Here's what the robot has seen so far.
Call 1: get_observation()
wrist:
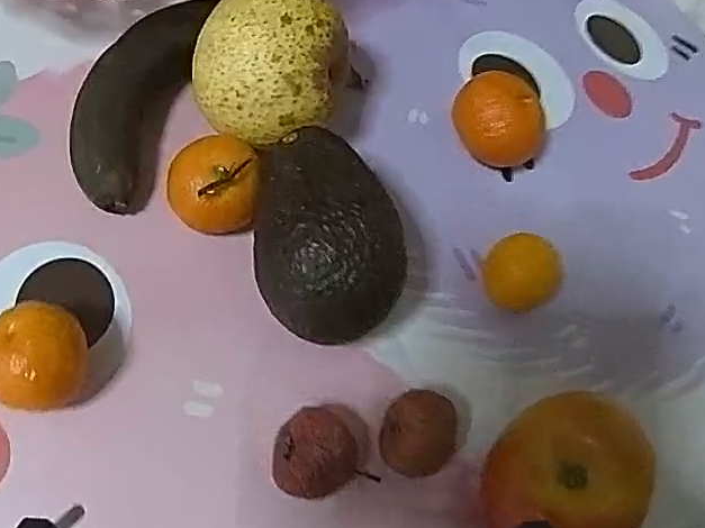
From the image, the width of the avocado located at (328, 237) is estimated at 55 mm.
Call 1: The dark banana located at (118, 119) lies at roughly 269 mm from the camera.
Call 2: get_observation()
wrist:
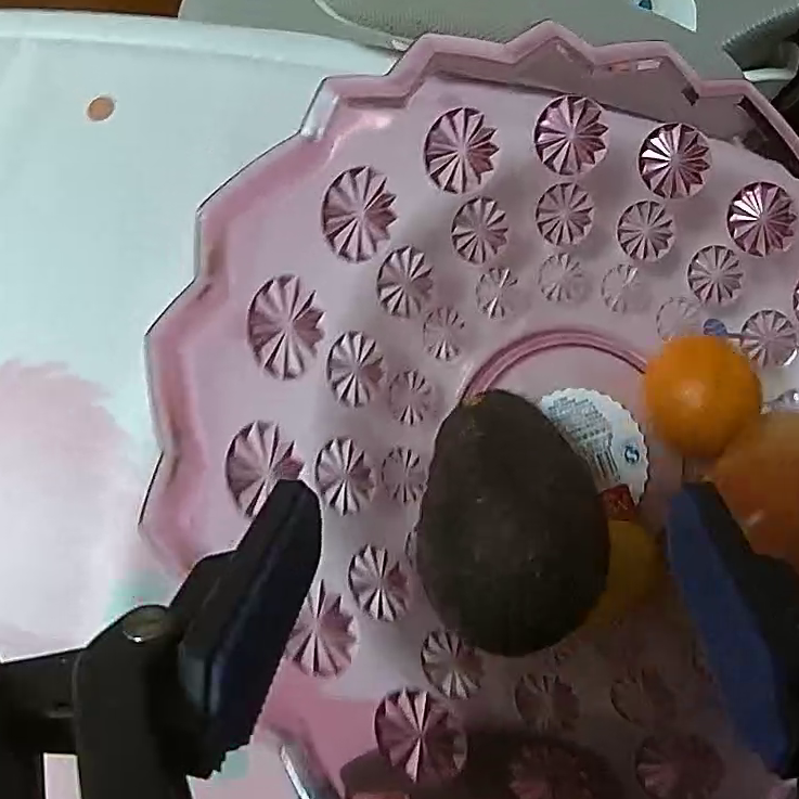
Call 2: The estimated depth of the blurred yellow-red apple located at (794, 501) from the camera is 178 mm.
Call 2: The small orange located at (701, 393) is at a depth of 218 mm.
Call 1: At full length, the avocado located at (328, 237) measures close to 81 mm.
